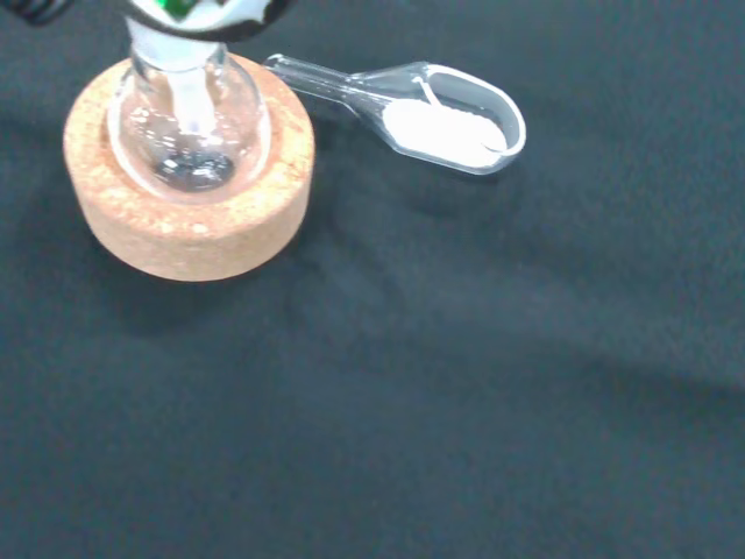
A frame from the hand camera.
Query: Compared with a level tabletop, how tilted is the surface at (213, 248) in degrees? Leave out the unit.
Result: 89
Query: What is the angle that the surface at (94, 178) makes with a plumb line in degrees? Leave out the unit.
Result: 81
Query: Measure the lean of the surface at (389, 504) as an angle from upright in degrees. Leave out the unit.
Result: 90
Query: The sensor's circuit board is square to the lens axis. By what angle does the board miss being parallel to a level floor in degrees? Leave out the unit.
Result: 30
